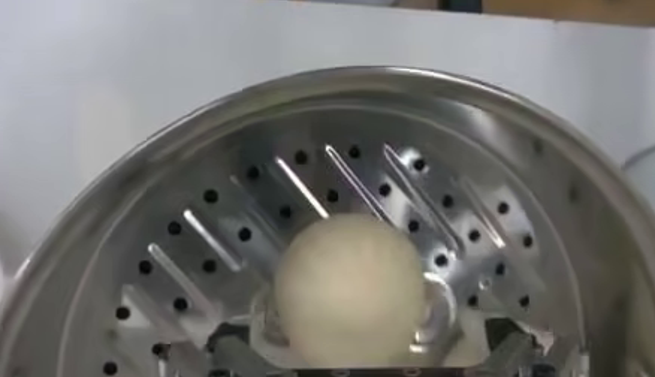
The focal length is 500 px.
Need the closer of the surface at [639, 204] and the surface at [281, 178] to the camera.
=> The surface at [639, 204]
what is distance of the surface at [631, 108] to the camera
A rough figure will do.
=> Approx. 445 millimeters
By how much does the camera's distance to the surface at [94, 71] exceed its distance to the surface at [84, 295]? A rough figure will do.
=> Approx. 145 millimeters
